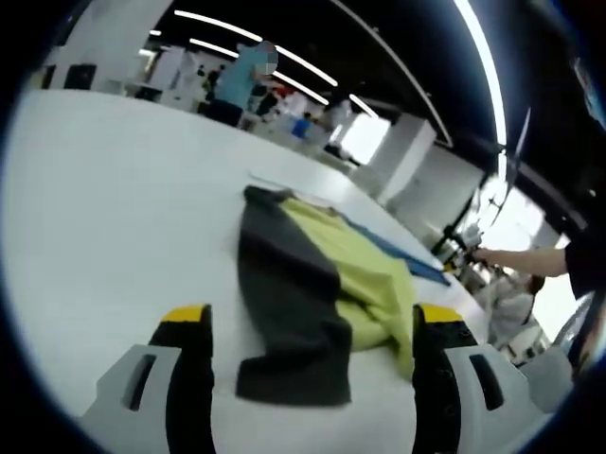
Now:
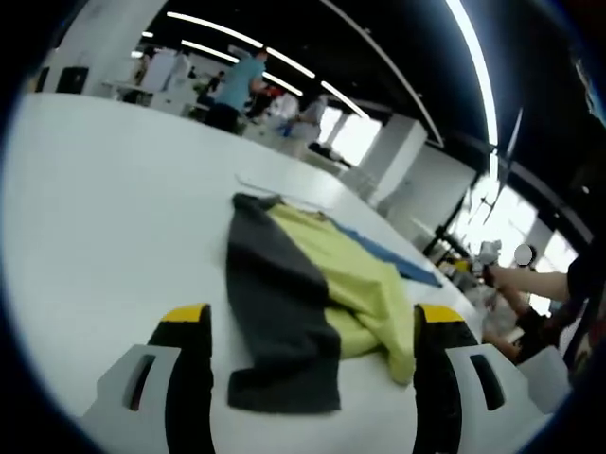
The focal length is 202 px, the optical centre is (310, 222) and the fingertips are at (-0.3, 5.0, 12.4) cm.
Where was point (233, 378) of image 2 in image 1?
[243, 367]
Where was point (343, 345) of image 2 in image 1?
[354, 337]
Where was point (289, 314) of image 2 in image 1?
[301, 305]
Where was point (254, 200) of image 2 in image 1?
[265, 193]
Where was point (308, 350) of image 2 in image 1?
[319, 341]
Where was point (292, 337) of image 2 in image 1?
[303, 327]
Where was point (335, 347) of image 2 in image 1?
[347, 339]
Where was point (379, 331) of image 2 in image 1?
[390, 324]
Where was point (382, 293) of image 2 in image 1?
[392, 287]
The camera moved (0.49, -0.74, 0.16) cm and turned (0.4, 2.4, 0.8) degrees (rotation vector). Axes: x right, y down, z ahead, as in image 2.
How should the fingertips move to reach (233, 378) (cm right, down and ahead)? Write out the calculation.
Same point in image 1: (243, 367)
Lens distortion: too large to triangulate
Depth ≈ 9.9 cm
Right of the camera ≈ -5.3 cm
Down from the camera ≈ 10.7 cm
From the fingertips = (right, down, depth) - fingertips = (-5.3, 10.7, 9.9) - (-0.3, 5.0, 12.4) = (-5.0, 5.7, -2.5) cm
Is that point where the fingertips would close? no
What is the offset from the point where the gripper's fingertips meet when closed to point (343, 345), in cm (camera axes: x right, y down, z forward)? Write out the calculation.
Same point in image 1: (354, 337)
Lens distortion: too large to triangulate
Depth ≈ 16.7 cm
Right of the camera ≈ 3.1 cm
Down from the camera ≈ 12.0 cm
From the fingertips = (right, down, depth) - fingertips = (3.1, 12.0, 16.7) - (-0.3, 5.0, 12.4) = (3.4, 7.0, 4.3) cm
Is that point where the fingertips would close? no
